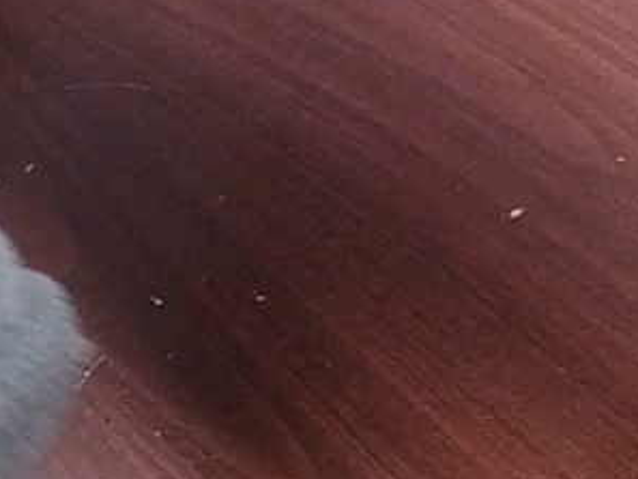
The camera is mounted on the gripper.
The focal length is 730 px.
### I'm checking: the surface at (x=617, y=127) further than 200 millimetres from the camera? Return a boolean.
True

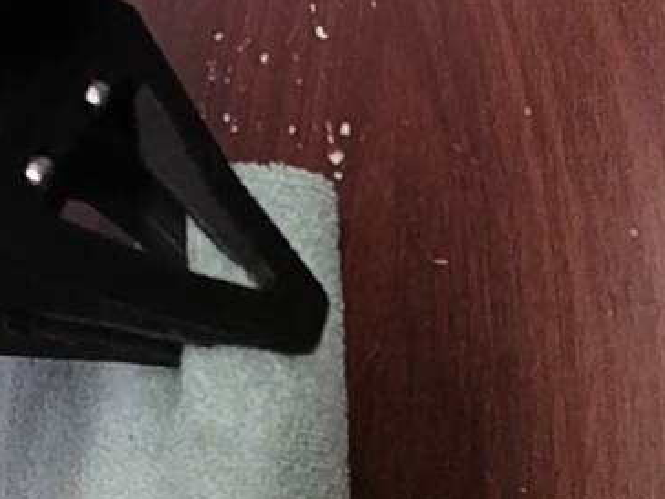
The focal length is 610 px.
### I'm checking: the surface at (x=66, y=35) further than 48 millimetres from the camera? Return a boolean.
True

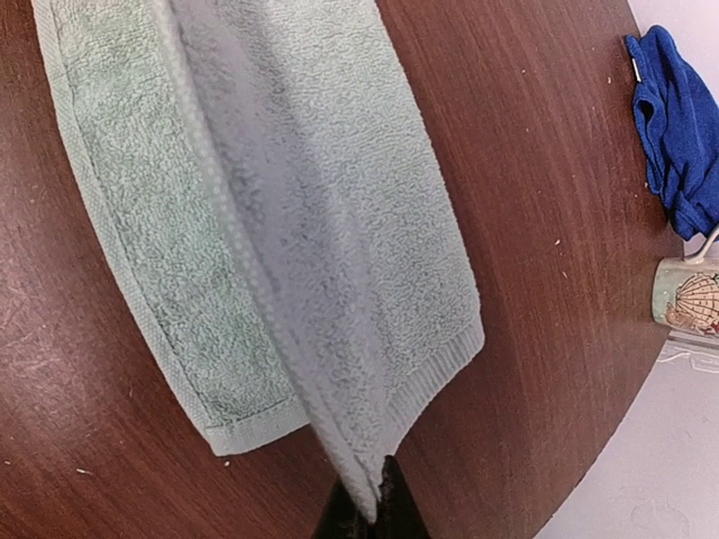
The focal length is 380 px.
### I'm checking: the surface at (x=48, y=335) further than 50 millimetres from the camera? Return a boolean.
True

